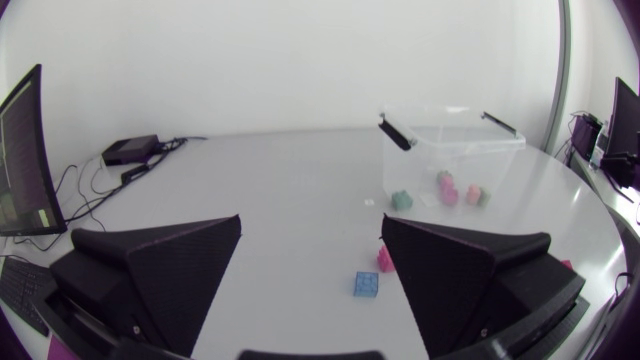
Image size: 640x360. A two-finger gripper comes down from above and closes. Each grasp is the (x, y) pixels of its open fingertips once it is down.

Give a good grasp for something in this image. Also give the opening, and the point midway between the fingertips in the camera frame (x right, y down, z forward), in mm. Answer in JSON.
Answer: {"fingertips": [[346, 284], [385, 287]], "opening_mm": 57, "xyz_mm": [79, 174, 280]}

